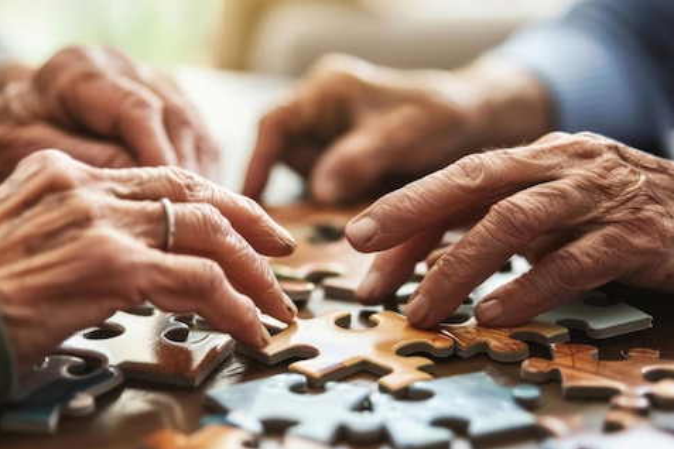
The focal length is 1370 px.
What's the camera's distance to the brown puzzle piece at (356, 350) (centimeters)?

Looks like 57.9 cm.

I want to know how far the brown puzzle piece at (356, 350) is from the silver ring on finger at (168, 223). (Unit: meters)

Approximately 0.095 m.

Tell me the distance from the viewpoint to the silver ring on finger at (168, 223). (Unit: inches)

Approximately 22.2 in.

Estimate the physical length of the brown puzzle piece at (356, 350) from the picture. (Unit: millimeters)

close to 91 mm

